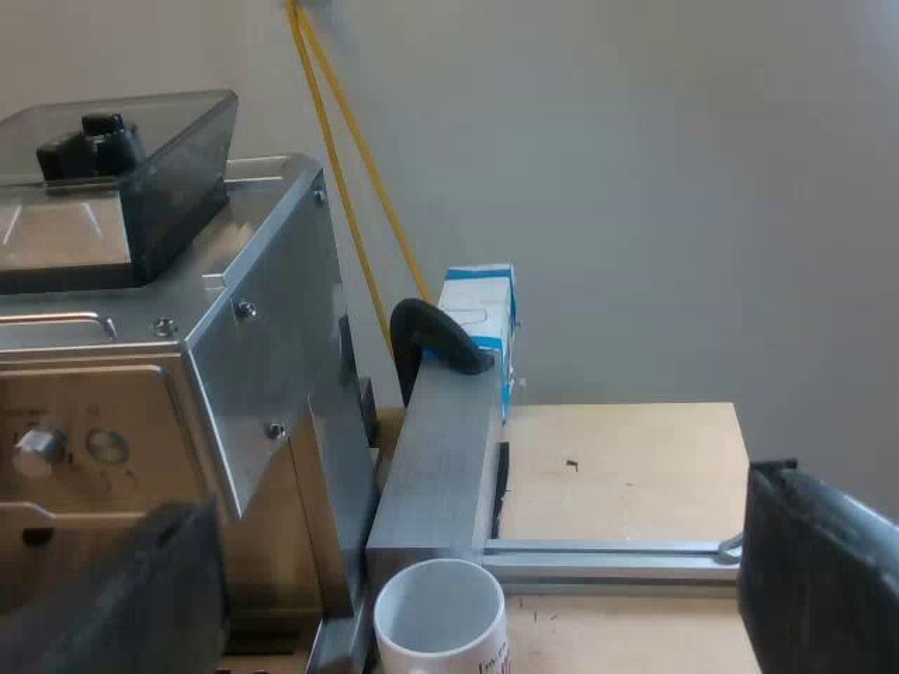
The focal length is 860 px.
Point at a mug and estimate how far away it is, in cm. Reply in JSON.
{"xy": [438, 618], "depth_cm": 56.3}
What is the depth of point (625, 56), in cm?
105.1
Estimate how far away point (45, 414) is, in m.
0.39
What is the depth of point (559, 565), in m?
0.64
